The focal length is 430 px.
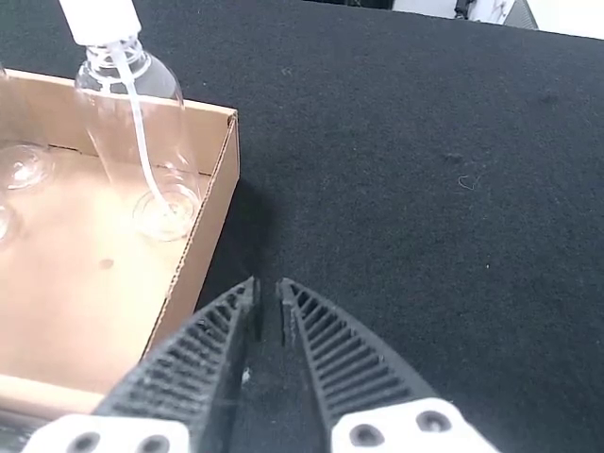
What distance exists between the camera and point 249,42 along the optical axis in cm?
38.7

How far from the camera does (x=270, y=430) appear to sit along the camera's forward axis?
20.9 cm

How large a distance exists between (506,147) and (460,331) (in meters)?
0.161

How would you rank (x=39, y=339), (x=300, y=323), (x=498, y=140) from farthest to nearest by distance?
(x=498, y=140)
(x=39, y=339)
(x=300, y=323)

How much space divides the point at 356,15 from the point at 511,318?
32.1 cm

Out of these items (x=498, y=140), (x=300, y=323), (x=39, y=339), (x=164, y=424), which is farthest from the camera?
(x=498, y=140)

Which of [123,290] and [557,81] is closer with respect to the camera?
[123,290]

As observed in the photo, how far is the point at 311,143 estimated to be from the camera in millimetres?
319

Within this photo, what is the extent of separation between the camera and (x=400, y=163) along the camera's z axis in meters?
0.313

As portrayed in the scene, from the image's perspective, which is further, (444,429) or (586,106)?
(586,106)

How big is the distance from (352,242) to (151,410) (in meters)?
0.200

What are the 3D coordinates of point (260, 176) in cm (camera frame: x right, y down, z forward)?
(-2.4, -3.2, 29.8)

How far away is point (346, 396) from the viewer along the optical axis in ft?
0.290

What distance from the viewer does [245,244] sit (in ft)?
0.873

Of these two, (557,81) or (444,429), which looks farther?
(557,81)

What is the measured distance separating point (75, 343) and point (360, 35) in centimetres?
34.7

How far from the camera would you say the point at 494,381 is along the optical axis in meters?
0.226

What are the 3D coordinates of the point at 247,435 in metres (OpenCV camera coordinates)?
(-0.023, 0.104, 0.209)

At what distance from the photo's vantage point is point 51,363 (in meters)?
0.219

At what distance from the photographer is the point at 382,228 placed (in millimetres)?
278

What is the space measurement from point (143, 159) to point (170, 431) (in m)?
0.140

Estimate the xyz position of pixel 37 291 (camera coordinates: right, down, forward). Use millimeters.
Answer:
(-144, 39, 240)

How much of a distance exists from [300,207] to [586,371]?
186 mm
